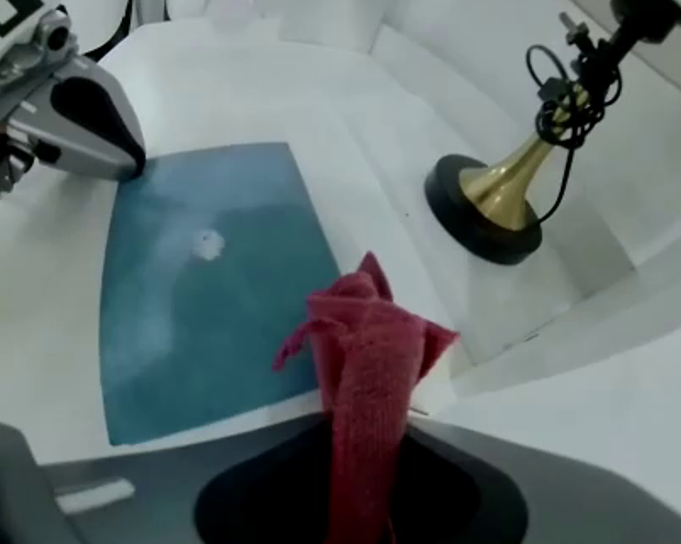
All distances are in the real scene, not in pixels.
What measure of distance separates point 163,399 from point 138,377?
0.062 ft

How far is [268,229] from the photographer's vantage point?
0.178 metres

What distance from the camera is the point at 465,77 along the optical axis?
324 mm

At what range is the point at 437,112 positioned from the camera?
1.204ft

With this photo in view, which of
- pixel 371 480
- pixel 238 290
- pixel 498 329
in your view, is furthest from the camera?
pixel 498 329

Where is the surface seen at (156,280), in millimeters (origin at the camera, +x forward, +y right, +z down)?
(142, -113, 4)

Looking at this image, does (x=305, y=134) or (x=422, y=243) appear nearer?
(x=422, y=243)

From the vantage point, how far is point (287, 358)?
0.136 metres

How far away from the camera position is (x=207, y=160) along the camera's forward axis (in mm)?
202

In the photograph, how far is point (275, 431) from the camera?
0.078 m

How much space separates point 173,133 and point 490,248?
1.034ft

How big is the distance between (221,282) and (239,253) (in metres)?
0.023

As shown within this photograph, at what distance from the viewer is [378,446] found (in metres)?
0.073

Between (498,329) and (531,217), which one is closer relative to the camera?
(498,329)

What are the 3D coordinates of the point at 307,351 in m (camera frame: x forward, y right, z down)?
(0.141, -0.019, 0.045)

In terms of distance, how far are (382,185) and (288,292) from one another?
0.446ft

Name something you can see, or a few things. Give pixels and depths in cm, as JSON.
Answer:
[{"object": "red cloth", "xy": [371, 371], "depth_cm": 8.3}]

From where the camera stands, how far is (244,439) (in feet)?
0.229
